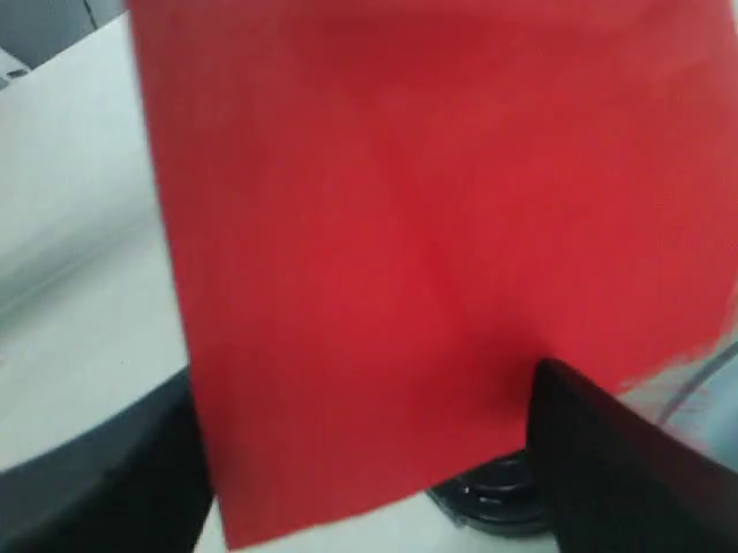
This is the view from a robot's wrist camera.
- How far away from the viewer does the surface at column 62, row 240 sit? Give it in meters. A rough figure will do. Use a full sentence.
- From the viewpoint of this photo, the surface at column 62, row 240 is 0.41 m away.
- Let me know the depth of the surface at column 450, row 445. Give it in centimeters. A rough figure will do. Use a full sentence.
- Measured from the camera, the surface at column 450, row 445 is 13 cm away.
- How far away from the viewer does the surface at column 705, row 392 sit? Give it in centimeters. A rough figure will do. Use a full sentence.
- Looking through the camera, the surface at column 705, row 392 is about 17 cm away.
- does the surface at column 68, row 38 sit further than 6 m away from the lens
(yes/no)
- no
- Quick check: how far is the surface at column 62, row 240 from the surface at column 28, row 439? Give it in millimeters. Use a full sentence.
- The direct distance between the surface at column 62, row 240 and the surface at column 28, row 439 works out to 162 mm.
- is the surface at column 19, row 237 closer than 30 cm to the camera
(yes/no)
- no
